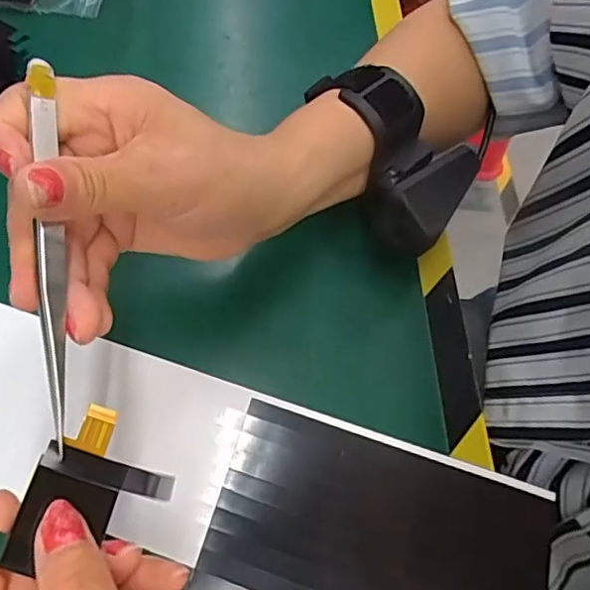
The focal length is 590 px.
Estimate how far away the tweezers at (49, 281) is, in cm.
19.5
